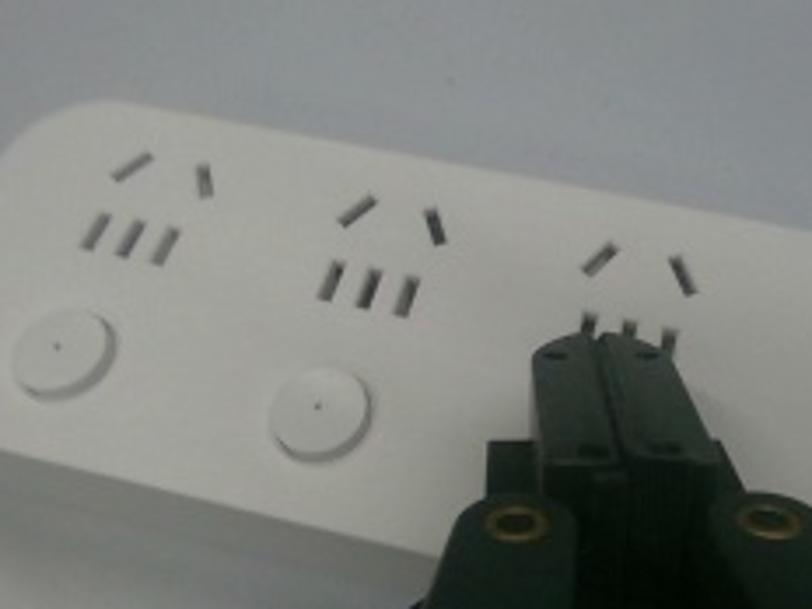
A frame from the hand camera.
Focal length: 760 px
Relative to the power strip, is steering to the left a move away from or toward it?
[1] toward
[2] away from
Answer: [1]
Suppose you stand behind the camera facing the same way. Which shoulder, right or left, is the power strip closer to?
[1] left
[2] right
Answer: [1]
